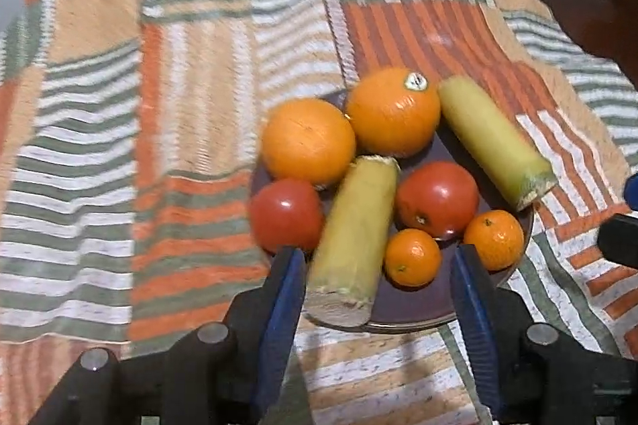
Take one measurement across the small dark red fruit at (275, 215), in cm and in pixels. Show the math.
Real size ≈ 4.4 cm
Edges: (249, 216), (323, 215)
Size in the image = √((323 - 249)² + (216 - 215)²) = 74 px
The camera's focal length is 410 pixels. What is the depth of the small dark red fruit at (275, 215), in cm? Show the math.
Distance = focal length · real size / size in the image = 410 · 4.4 / 74 = 24.4 cm
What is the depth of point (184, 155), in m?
0.28
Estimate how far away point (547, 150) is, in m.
0.32
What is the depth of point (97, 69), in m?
0.34
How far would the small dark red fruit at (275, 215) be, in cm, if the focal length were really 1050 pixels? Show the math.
Distance = focal length · real size / size in the image = 1050 · 4.4 / 74 = 62.4 cm
